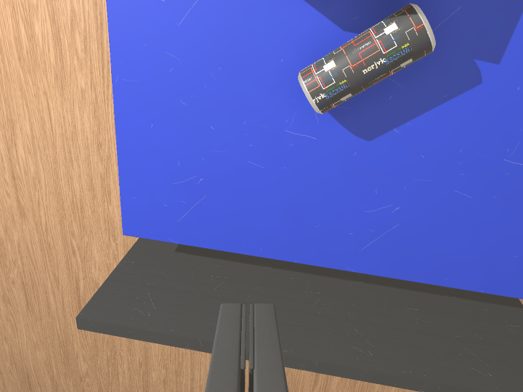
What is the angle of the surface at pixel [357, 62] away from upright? Around 74 degrees.
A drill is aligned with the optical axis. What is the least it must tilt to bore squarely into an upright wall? Around 63 degrees.
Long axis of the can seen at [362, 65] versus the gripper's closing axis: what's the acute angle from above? Around 34 degrees.
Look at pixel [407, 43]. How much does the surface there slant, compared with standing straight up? Around 85 degrees.
